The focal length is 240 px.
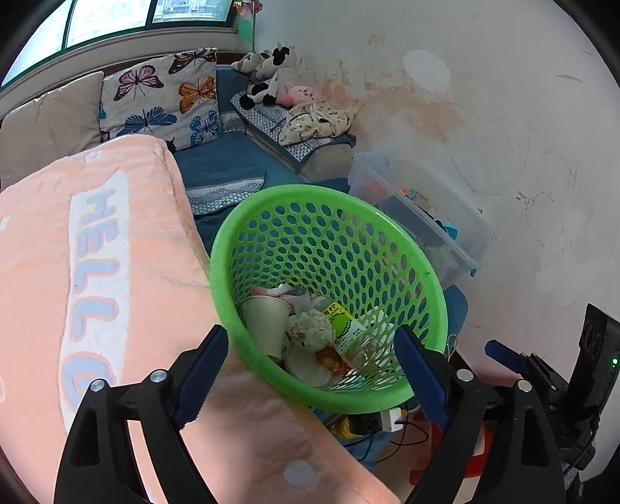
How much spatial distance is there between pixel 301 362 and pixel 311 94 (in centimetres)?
105.4

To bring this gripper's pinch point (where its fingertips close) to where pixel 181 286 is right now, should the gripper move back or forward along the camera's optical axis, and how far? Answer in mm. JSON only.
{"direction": "forward", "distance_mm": 51}

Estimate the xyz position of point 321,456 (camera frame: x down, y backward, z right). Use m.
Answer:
(0.135, -0.129, 0.009)

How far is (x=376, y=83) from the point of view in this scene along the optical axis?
2.315ft

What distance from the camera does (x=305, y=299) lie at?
0.42 m

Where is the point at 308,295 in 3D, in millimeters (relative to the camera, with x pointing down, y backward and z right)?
(57, -430, -1)

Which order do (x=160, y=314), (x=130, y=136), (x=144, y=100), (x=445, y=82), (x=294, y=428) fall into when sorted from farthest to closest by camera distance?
(x=144, y=100)
(x=445, y=82)
(x=130, y=136)
(x=160, y=314)
(x=294, y=428)

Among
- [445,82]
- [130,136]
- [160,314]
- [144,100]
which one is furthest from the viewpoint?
[144,100]

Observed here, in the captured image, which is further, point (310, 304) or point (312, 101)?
point (312, 101)

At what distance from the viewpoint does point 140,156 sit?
279mm

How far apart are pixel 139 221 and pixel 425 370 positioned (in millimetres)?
277

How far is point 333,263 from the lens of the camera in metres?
0.40

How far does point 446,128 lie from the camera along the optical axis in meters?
0.60

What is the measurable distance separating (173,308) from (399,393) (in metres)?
0.20

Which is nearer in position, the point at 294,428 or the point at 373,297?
the point at 294,428

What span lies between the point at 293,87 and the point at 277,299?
1.01 m

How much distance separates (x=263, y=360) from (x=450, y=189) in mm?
810

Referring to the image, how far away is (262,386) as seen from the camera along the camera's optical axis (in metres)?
0.15

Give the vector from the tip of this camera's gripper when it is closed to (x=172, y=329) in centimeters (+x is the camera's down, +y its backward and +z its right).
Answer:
(1.6, -2.7, -10.4)

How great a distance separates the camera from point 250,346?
0.16m

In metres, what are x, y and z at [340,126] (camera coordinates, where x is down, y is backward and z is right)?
(-0.534, -0.818, 0.124)

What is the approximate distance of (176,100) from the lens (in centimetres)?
71.5

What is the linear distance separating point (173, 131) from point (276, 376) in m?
1.06

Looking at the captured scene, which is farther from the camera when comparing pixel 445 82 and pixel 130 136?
pixel 445 82

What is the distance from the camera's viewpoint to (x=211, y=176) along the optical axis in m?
0.78

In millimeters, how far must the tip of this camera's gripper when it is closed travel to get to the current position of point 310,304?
292

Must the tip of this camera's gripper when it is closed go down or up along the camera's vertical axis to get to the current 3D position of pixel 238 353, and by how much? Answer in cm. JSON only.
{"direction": "down", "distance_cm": 3.0}
